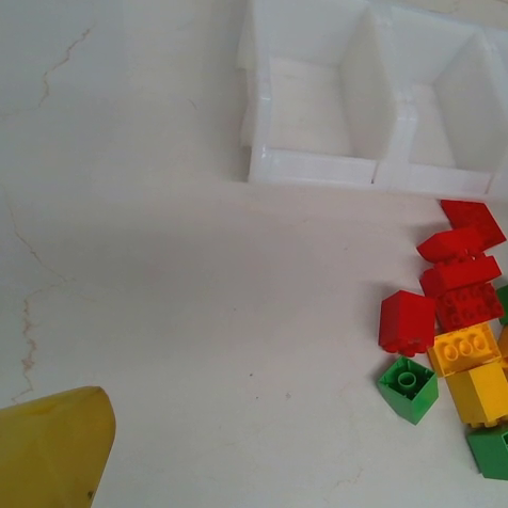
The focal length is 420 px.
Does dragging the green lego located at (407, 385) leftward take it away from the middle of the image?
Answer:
no
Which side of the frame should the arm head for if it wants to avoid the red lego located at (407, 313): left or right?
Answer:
left
